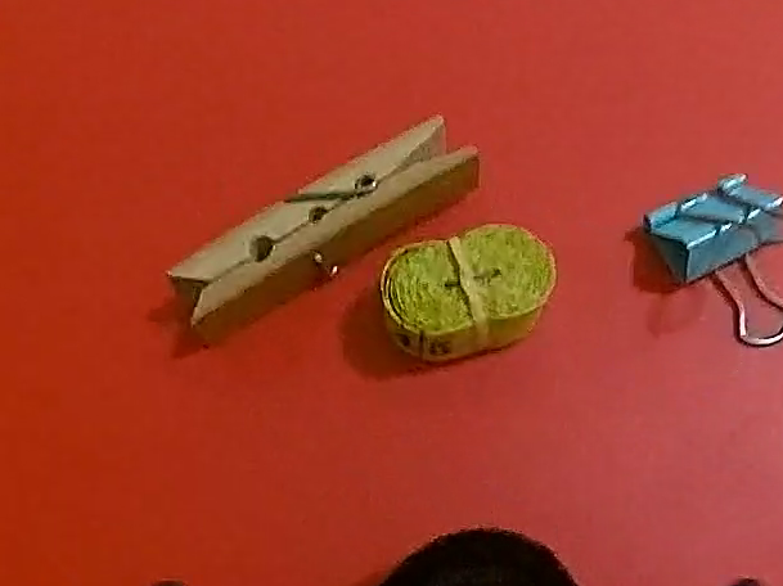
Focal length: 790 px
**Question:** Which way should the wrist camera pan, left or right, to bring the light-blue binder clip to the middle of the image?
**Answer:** Right.

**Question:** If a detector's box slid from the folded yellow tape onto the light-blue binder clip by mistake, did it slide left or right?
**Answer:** Right.

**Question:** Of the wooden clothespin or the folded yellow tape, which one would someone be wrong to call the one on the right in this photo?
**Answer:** The wooden clothespin.

